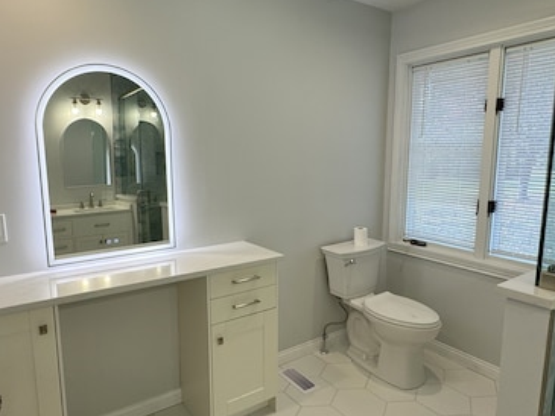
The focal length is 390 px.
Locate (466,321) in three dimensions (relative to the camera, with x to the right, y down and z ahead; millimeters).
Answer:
(1275, 774, 2697)

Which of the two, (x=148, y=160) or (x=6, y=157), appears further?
(x=148, y=160)

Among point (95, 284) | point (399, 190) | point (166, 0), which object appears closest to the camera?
point (95, 284)

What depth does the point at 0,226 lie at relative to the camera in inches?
64.9

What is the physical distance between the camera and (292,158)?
101 inches

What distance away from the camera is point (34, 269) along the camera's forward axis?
5.76 ft

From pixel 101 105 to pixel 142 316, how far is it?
1.11 metres

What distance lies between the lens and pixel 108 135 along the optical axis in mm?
1916

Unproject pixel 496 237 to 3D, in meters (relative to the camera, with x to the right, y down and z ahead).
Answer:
(1.42, 0.20, 2.59)

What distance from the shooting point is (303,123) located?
2590mm

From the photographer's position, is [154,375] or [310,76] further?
[310,76]

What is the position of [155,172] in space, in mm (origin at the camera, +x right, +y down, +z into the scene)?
(-647, -187, 2047)

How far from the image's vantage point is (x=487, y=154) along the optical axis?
8.41 ft

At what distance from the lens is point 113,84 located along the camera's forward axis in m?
1.88

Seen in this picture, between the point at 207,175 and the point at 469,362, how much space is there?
2.16 m

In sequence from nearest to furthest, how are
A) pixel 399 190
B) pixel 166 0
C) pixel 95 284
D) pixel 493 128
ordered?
pixel 95 284
pixel 166 0
pixel 493 128
pixel 399 190

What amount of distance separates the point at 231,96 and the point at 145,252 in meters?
1.00

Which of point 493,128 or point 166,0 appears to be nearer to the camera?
point 166,0

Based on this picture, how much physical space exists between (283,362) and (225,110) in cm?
171

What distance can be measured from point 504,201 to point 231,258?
5.85 ft

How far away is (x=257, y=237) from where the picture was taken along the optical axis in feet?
8.09

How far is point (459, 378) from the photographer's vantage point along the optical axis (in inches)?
102

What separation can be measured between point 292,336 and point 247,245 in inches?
33.0
